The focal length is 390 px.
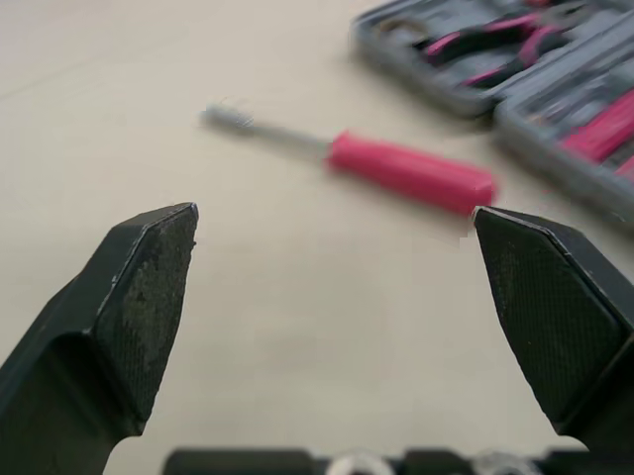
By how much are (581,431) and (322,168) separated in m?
0.19

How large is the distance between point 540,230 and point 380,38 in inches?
10.40

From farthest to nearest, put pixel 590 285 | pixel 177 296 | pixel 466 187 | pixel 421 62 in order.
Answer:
pixel 421 62 > pixel 466 187 > pixel 177 296 > pixel 590 285

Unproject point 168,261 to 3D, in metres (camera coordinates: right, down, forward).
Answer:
(-0.030, 0.005, 0.078)

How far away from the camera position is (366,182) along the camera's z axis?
227 millimetres

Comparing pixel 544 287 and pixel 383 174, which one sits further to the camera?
pixel 383 174

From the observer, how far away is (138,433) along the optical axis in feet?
0.22

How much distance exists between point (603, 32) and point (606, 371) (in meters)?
0.32

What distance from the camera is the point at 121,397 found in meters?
0.06

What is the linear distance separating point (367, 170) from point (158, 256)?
0.16 m

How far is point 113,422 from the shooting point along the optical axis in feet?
0.21

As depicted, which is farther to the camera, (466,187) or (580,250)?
(466,187)

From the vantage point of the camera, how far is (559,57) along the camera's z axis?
255mm

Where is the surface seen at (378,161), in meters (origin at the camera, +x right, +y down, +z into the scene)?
(0.033, -0.042, 0.211)

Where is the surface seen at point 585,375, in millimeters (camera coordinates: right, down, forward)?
(42, 21, 60)

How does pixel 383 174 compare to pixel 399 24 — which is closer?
pixel 383 174

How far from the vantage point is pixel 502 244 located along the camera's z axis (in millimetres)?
85

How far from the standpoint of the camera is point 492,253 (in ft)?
0.30

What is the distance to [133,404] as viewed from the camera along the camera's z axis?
0.06 meters

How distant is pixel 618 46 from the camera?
265mm

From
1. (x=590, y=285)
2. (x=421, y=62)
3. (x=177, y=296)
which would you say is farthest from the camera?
(x=421, y=62)

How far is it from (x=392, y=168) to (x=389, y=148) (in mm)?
13

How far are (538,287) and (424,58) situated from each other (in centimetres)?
23.8
